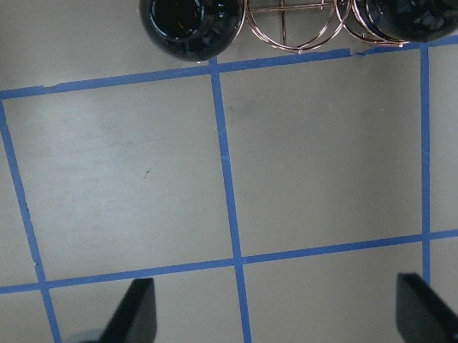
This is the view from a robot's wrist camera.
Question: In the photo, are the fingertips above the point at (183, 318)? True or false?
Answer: True.

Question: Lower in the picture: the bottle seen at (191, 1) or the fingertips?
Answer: The fingertips.

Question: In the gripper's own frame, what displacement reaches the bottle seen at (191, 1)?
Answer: Left: 1.4 in / up: 4.7 in / forward: 1.3 in.

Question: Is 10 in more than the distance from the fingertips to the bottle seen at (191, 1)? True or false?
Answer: True.

